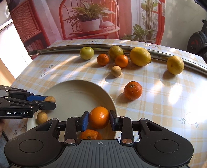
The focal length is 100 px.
(1) how wide would u say the green apple near (86, 53) is
(in inches) Digits only.
Solution: 1.9
(2) Which one is more distant from the lens: the green apple near (86, 53) or the small brown fruit near (50, 99)?
Solution: green apple
